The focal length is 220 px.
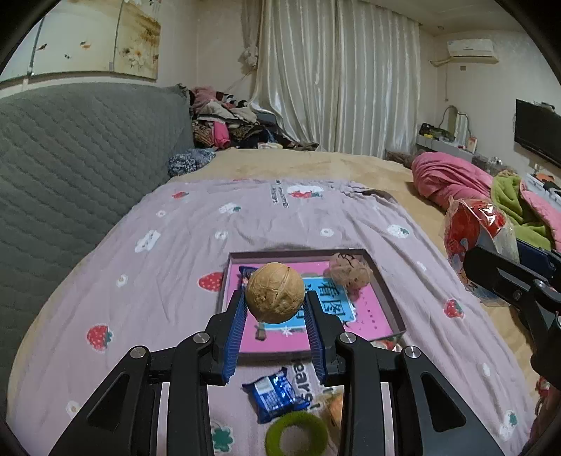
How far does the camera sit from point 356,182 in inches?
37.11

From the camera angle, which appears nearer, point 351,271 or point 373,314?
point 373,314

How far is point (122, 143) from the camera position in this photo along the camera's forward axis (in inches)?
26.37

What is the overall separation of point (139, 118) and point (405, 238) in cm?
120.7

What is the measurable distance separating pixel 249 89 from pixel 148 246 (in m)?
2.394

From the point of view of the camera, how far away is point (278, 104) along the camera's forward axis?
6.978ft

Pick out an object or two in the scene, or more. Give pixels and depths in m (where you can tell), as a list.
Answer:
- green foam ring (296, 433)
- wrapped egg toy (477, 231)
- lilac strawberry-print sheet (158, 280): 0.400 m
- brown fuzzy ball (348, 271): 0.388 m
- shallow box (383, 289): 0.378 m
- tan walnut (275, 293): 0.108 m

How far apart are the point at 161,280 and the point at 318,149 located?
2.280 metres

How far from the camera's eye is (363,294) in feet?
1.287

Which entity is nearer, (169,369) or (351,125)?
(169,369)

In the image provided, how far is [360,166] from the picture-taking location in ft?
3.959

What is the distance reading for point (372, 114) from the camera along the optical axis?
87.52 inches

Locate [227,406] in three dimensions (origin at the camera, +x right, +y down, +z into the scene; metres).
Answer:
(-0.065, 0.219, 0.220)

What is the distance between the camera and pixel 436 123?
2231 millimetres

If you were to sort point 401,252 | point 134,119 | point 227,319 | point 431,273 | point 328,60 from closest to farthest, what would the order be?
point 227,319, point 431,273, point 401,252, point 134,119, point 328,60

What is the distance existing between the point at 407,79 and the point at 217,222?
315.4 centimetres

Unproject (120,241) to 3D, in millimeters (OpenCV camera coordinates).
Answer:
(-437, 4, 494)

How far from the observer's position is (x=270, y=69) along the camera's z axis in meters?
1.892
